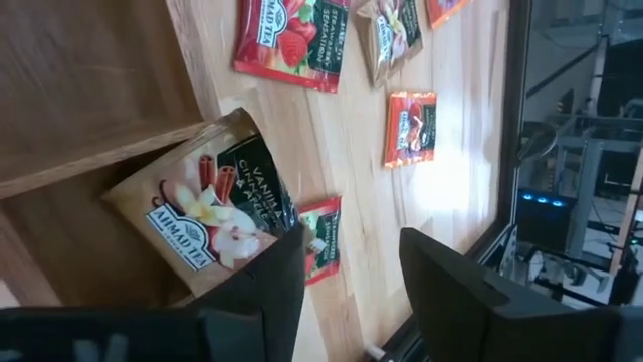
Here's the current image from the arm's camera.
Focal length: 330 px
For alignment with the red sachet seen at <293, 29>, the direction of travel is left.
Relative to where the jaws point in the wrist view, the red sachet seen at <293, 29> is 2.8 inches up.
